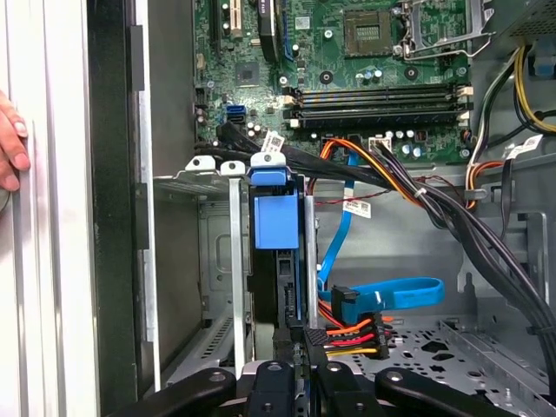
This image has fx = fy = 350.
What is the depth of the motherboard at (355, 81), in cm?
31.2
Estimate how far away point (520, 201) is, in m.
0.238
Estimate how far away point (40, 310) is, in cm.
34.7
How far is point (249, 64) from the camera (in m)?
0.314
